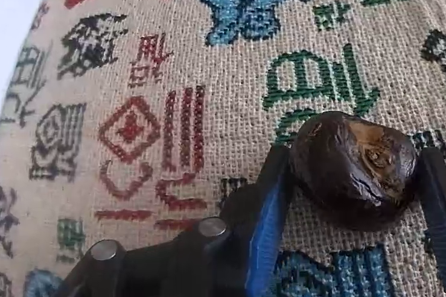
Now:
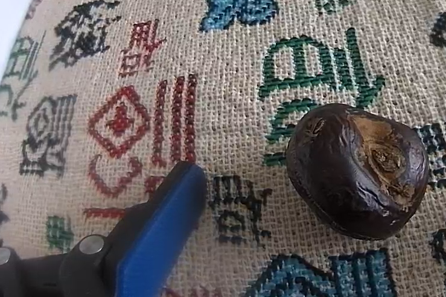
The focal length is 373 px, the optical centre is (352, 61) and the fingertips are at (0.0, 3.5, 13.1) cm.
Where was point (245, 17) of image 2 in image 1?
[248, 32]
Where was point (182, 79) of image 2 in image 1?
[190, 90]
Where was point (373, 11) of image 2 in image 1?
[368, 28]
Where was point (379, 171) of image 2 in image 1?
[371, 166]
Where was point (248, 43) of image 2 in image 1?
[252, 57]
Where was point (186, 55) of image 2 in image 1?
[193, 68]
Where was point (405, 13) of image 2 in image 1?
[398, 30]
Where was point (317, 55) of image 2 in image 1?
[317, 68]
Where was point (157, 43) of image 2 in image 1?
[164, 56]
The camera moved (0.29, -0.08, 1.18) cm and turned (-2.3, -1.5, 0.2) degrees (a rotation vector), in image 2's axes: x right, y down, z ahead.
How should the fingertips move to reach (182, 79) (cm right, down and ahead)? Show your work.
In image 1: (190, 90)
Lens distortion: significant, but it mostly cancels in the depth
With the camera's turn undone = (190, 90) rotated by (2.3, 1.5, -0.2) degrees = (202, 75)
Disparity in x = 202 - 182 = 20 px
Pixels from centre = 202 - 352 = -150 px
Depth = (focal length * move right - pixels from centre * move ahead) / disparity = (373 * 0.29 - (-150) * 1.18) / 20 = (108.17 - (-177)) / 20 = 285.17 / 20 = 14.3 cm
Right of the camera ≈ -7.0 cm
Down from the camera ≈ 0.7 cm
Offset = (right, down, depth) - fingertips = (-7.0, 0.7, 14.3) - (0.0, 3.5, 13.1) = (-7.0, -2.8, 1.2) cm
Would closing now pinch that exact spot? no
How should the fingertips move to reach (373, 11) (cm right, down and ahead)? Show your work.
In image 1: (368, 28)
Lens distortion: small
With the camera's turn undone = (368, 28) rotated by (2.3, 1.5, -0.2) degrees = (378, 13)
Disparity in x = 378 - 373 = 5 px, too small to triangulate
Depth by eye ≈ 15.6 cm
Right of the camera = (x - centre x) * depth / focal length = (373 - 352) * 15.6 / 373 = 0.9 cm
Down from the camera = (y - centre y) * depth / focal length = (11 - 61) * 15.6 / 373 = -2.1 cm
Offset = (right, down, depth) - fingertips = (0.9, -2.1, 15.6) - (0.0, 3.5, 13.1) = (0.9, -5.6, 2.5) cm
Would closing now pinch that exact spot? no
